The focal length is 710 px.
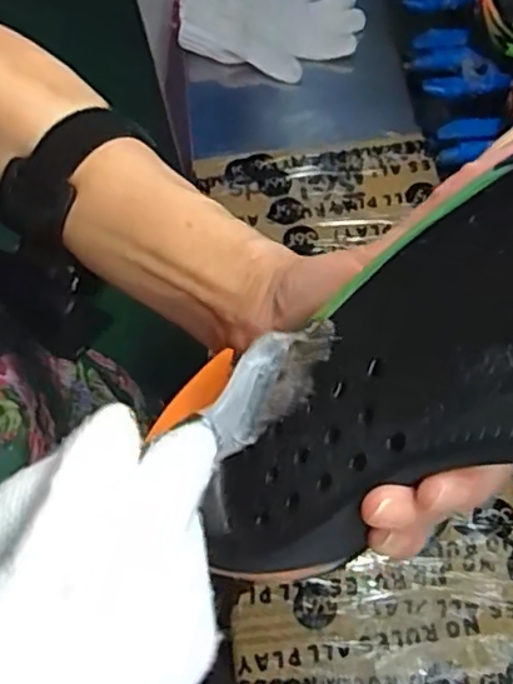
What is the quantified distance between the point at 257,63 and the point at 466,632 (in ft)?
2.003

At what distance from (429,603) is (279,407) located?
0.350 metres

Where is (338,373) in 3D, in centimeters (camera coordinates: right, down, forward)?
(2.9, 1.2, 24.1)

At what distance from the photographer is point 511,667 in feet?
1.625

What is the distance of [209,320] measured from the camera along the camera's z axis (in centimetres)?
29.8

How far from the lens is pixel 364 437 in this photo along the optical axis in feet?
0.744

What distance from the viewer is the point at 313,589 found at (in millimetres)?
534

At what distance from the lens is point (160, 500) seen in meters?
0.197

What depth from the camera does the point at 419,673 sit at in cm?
50.0

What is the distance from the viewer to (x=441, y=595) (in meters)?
0.524

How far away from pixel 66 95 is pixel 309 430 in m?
0.190

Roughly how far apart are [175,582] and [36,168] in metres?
0.206

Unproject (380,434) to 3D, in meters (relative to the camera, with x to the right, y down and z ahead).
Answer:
(0.040, 0.030, 0.222)

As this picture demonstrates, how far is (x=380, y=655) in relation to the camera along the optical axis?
508mm

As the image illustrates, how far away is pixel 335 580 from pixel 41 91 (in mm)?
396

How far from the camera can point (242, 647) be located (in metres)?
0.519

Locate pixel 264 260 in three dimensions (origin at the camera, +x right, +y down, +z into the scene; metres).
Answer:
(0.004, -0.030, 0.282)
